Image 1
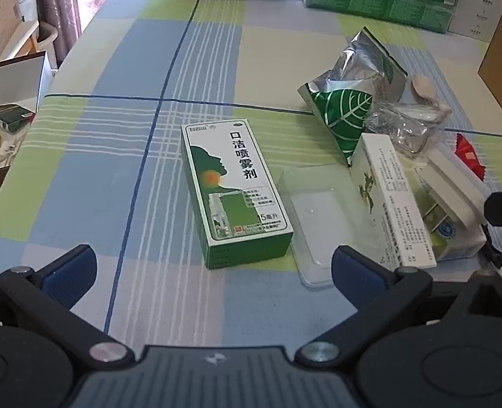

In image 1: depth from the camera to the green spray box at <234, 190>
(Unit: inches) The range from the camera to the green spray box at <234, 190> is 9.6 in.
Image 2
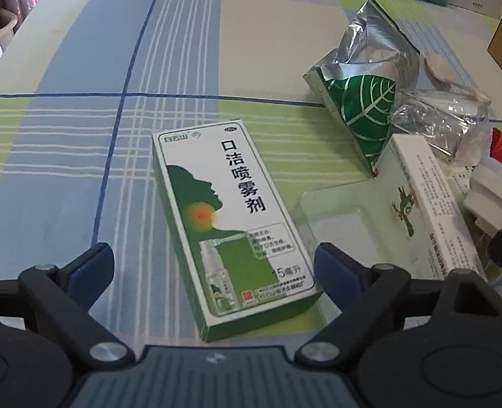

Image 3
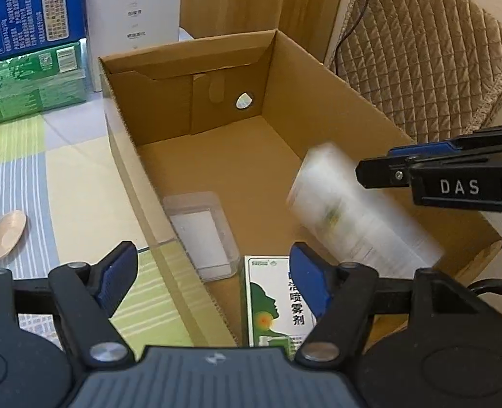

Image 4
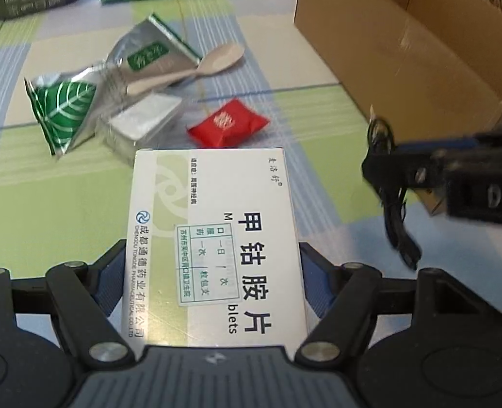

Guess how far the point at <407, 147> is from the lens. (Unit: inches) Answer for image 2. Relative to the camera, the point at <407, 147> sits at a depth of 8.2 in.
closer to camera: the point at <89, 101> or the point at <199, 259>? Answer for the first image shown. The nearer to the camera, of the point at <89, 101> and the point at <199, 259>, is the point at <199, 259>.
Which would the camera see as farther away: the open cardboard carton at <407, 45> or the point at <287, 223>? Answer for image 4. Of the two, the open cardboard carton at <407, 45> and the point at <287, 223>, the farther is the open cardboard carton at <407, 45>.
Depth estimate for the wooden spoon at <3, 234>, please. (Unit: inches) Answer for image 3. The z-distance from the camera to the wooden spoon at <3, 234> is 11.7 in.
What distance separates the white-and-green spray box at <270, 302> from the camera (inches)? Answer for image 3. Along the camera's viewing axis, the white-and-green spray box at <270, 302> is 11.1 in out.
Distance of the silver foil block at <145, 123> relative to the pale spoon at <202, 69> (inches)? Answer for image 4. Straight-line distance, the pale spoon at <202, 69> to the silver foil block at <145, 123>: 5.0 in.
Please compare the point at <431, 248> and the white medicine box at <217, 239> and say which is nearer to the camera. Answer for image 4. Depth-wise, of the point at <431, 248> and the white medicine box at <217, 239>, the nearer is the white medicine box at <217, 239>.
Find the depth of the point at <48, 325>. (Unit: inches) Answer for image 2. Along the camera's viewing axis, the point at <48, 325> is 2.8 in out.
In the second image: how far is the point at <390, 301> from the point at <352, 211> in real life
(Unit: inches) The 3D distance between the point at <352, 211> and the point at <390, 301> comes to 5.7 in.
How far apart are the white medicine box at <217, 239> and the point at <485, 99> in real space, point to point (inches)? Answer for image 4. A straight line from the white medicine box at <217, 239> to the point at <485, 99> would be 8.4 in long.
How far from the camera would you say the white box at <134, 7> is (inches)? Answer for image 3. The scene depth at the white box at <134, 7> is 15.8 in.
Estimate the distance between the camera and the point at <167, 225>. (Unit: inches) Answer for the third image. Along the camera's viewing axis, the point at <167, 225> is 7.9 in out.
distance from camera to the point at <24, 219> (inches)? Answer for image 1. The scene depth at the point at <24, 219> is 9.4 in.
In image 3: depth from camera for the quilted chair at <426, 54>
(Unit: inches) Relative to the camera, the quilted chair at <426, 54> sits at a depth of 25.1 in.
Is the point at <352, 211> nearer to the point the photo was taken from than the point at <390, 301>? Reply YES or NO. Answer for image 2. NO
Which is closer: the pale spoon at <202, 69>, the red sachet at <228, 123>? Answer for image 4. From the camera's viewpoint, the closer of the pale spoon at <202, 69> and the red sachet at <228, 123> is the red sachet.
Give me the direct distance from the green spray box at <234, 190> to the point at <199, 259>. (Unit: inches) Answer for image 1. Taking depth into account, the green spray box at <234, 190> and the point at <199, 259> are 2.1 in apart.
